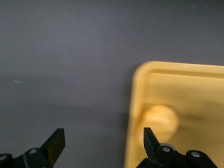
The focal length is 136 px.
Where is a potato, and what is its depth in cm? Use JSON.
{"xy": [159, 121], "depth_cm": 25.5}
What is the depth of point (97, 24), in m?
0.27
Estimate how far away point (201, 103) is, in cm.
27.3
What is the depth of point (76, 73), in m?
0.29
